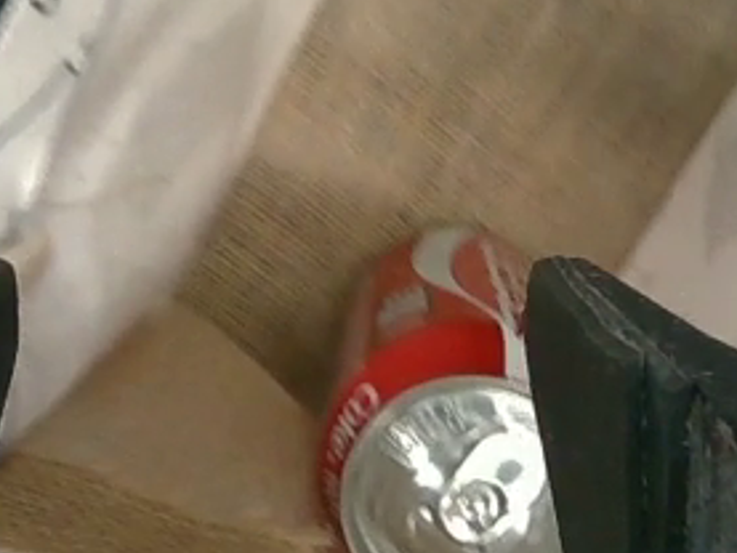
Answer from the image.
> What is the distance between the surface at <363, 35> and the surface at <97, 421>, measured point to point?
14.0 cm
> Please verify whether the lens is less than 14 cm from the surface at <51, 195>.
no
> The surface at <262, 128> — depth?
30.8 cm
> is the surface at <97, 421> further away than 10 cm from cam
yes
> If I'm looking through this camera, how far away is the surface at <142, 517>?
19.3 cm
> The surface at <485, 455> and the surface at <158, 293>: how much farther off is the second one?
8.1 cm
